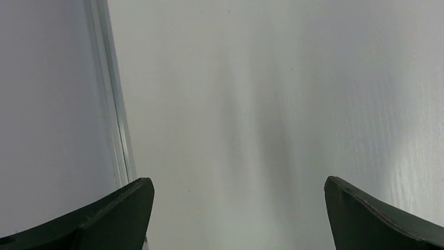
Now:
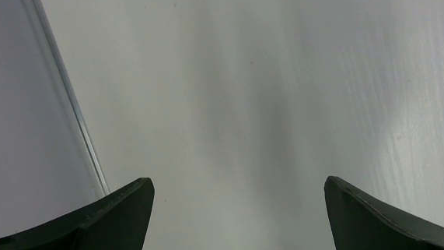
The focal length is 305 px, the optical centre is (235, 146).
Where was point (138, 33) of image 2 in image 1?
[189, 36]
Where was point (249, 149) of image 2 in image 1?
[275, 151]
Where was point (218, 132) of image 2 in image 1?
[248, 132]
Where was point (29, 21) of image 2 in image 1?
[88, 16]
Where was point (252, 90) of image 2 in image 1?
[285, 98]
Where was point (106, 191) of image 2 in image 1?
[129, 179]
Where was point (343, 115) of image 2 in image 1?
[366, 129]
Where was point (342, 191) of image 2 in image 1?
on the gripper
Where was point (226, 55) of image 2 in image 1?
[267, 64]
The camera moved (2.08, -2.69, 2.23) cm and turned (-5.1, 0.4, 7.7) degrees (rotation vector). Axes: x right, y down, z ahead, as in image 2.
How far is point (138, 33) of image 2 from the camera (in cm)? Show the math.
Match in image 1: (189, 36)
Lens distortion: small
Corrected for the turn = (189, 36) rotated by (5.1, -0.4, -7.7) degrees = (168, 12)
Parallax in x = 168 - 138 = 30 px
Pixels from centre = 168 - 235 = -67 px
Depth = (focal length × move right - pixels from centre × move ahead) / parallax = (305 × 2.08 - (-67) × 2.23) / 30 = (634.4 - (-149.41)) / 30 = 783.81 / 30 = 26.1 cm
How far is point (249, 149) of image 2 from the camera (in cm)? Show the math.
Match in image 1: (275, 151)
Lens distortion: small
Corrected for the turn = (275, 151) rotated by (5.1, -0.4, -7.7) degrees = (271, 119)
Parallax in y = 119 - 149 = -30 px
Pixels from centre = 119 - 146 = -27 px
Depth = (focal length × move down - pixels from centre × move ahead) / parallax = (305 × (-2.69) - (-27) × 2.23) / (-30) = (-820.45 - (-60.21)) / (-30) = -760.24 / (-30) = 25.3 cm
